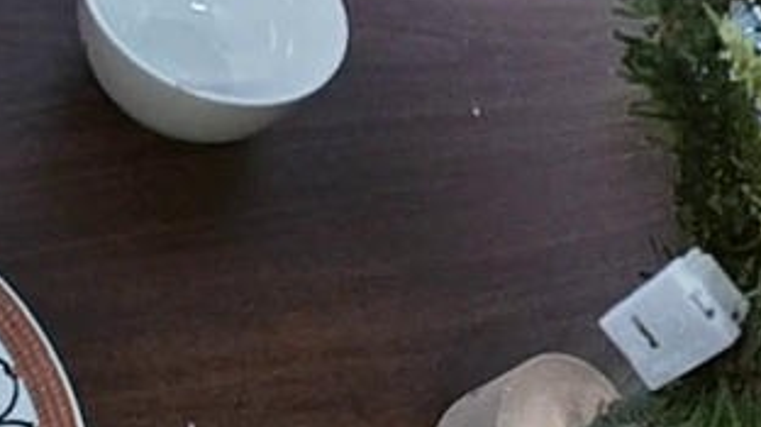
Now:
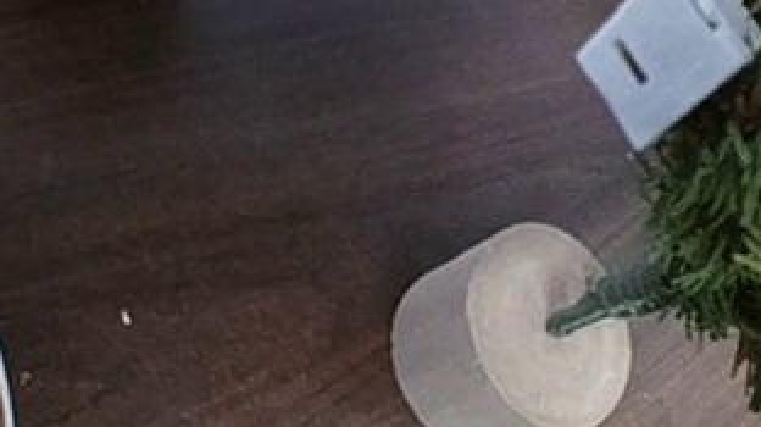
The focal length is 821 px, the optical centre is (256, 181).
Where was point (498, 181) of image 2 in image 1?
[528, 326]
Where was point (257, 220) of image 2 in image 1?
[311, 352]
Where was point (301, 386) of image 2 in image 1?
out of view
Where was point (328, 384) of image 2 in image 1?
out of view
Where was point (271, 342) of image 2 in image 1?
out of view
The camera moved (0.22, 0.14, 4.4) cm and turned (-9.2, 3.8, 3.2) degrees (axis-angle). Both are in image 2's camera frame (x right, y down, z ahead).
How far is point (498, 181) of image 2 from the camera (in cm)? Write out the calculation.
Same point in image 1: (528, 326)
Lens distortion: too large to triangulate
Estimated depth ≈ 35.2 cm
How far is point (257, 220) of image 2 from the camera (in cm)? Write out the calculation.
Same point in image 1: (311, 352)
Lens distortion: small
Without the rotation = (311, 352) rotated by (9.2, -3.8, -3.2) degrees = (261, 216)
Shift in x = 261 - 257 = 4 px, too small to triangulate
Estimated depth ≈ 29.6 cm
